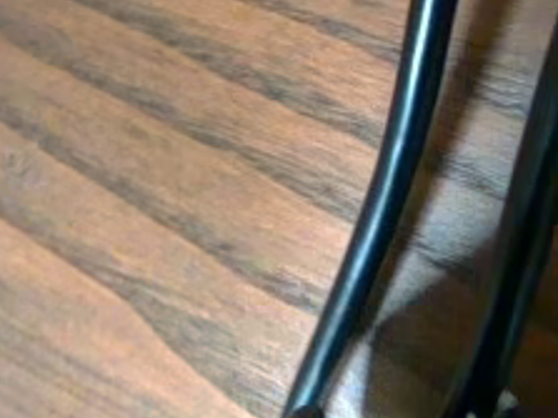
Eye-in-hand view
The camera is separated from point 198,239 by 0.113 m.
Measured from the camera, point 151,128 is 0.113 m away.
Of point 314,284 and point 48,156, the one nearer the lens is point 314,284.
In this image, the depth of point 521,108 is roughly 0.084 m.
From the viewpoint of this photo, point 324,311 is 0.103 m away.
By my estimate, point 484,276 is 0.090 m from the camera.
Taking depth into account, point 314,284 and point 324,311 are 0.004 m apart.
